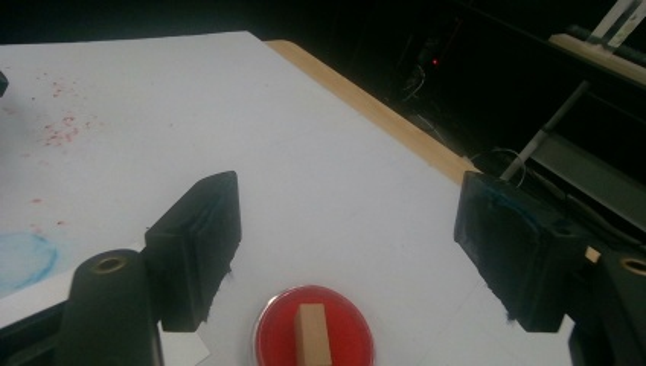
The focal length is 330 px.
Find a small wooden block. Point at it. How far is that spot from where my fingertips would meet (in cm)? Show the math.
Where the fingertips would meet: pixel (348, 202), depth ≈ 11.2 cm
Small wooden block: pixel (310, 325), depth ≈ 19.0 cm
Forward = object depth - fingertip depth = 19.0 - 11.2 = 7.8 cm
Right of the fingertips ≈ -1.6 cm
Down from the fingertips ≈ 7.5 cm
Distance = √(forward² + right² + down²) = √(7.8² + (-1.6)² + 7.5²) = 10.9 cm
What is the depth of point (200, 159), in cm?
31.8
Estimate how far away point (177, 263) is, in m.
0.065
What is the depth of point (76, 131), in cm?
30.3
